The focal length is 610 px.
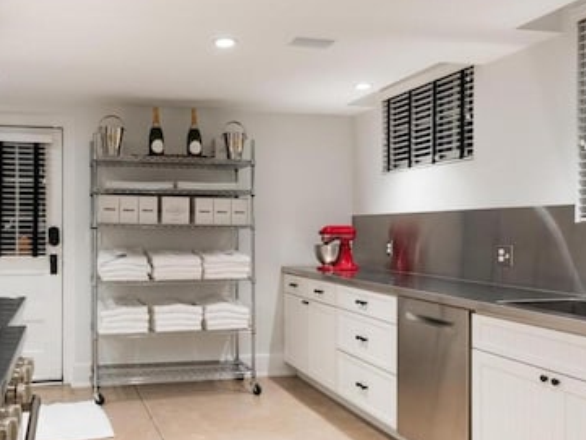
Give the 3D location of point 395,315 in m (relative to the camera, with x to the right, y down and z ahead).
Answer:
(0.52, 0.50, 3.24)

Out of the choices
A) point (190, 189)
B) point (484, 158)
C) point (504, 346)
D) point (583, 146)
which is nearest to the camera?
point (504, 346)

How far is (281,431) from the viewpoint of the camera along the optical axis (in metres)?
3.53

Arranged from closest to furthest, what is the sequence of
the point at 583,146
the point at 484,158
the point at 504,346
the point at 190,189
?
the point at 504,346, the point at 583,146, the point at 484,158, the point at 190,189

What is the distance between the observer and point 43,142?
4.36 m

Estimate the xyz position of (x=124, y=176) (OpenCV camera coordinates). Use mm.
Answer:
(-1282, -333, 4499)

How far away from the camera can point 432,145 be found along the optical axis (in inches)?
163

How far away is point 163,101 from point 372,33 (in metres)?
1.95

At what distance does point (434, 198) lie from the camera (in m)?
4.11

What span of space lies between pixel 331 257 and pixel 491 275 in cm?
135

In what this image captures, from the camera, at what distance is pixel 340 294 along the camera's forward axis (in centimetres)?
387

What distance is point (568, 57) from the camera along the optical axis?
122 inches

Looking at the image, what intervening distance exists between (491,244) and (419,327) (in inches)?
32.1

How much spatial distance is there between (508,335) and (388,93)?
2.36m

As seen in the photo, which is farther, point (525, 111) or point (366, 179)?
point (366, 179)

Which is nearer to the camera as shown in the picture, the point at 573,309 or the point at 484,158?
the point at 573,309

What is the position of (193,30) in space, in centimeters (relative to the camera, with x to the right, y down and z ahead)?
(-47, -89, 283)

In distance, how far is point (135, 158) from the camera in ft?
13.7

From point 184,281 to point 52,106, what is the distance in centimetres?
163

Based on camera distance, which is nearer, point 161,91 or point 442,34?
point 442,34

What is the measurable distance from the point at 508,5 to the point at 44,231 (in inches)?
133

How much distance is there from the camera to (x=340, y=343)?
3.85 metres

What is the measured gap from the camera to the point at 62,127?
4398 mm
